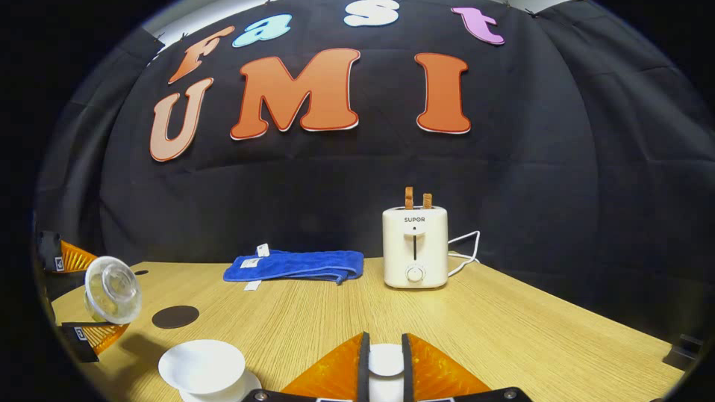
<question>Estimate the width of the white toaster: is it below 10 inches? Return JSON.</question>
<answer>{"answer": true}</answer>
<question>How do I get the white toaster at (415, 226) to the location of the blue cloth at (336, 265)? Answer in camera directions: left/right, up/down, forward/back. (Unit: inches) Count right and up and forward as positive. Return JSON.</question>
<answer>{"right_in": -6.5, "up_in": -3.9, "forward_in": 5.2}</answer>
